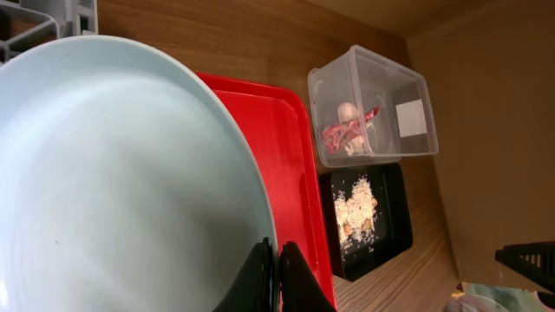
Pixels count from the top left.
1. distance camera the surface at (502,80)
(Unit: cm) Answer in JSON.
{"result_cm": 72.6}
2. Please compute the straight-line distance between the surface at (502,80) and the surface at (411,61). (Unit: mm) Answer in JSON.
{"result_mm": 248}
